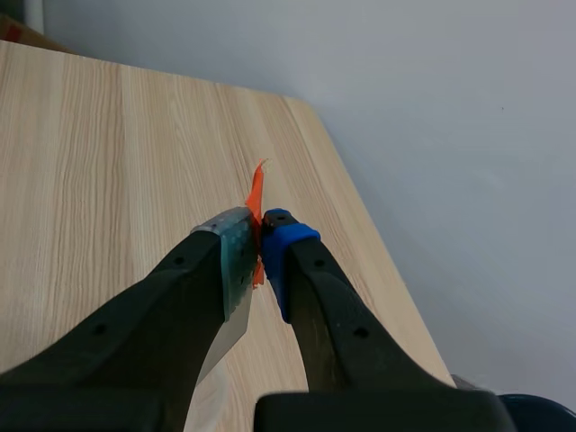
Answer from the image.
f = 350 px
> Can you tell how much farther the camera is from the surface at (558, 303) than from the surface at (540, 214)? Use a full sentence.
The surface at (558, 303) sits deeper in the scene than the surface at (540, 214), by 15.1 centimetres.
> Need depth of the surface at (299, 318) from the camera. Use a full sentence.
The distance between the lens and the surface at (299, 318) is 9.3 centimetres.
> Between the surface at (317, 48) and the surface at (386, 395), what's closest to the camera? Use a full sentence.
Between the surface at (317, 48) and the surface at (386, 395), the lens is nearest to the surface at (386, 395).
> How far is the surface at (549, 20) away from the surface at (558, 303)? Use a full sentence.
The straight-line distance between the surface at (549, 20) and the surface at (558, 303) is 73.8 centimetres.
